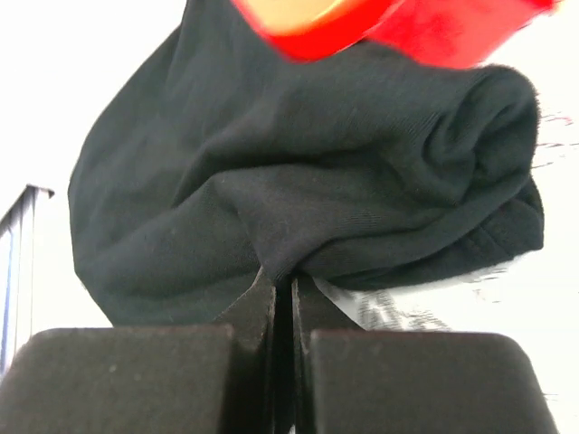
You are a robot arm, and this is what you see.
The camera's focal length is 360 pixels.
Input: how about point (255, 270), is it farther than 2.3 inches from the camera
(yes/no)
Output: yes
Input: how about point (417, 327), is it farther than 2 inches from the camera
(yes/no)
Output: yes
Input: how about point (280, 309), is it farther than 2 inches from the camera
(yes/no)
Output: yes
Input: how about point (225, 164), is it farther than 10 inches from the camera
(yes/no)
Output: no
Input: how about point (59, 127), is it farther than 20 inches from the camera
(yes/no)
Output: no
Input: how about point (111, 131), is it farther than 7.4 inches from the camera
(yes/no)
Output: yes
